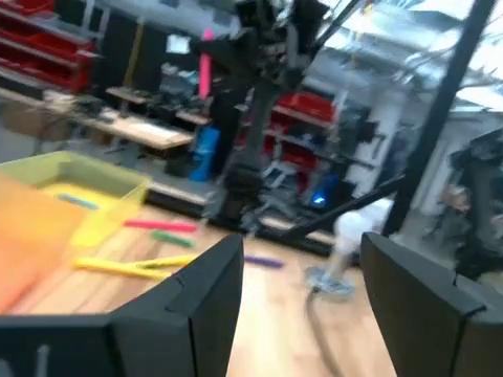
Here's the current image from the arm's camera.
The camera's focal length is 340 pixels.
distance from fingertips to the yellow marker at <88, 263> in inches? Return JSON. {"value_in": 17.1}
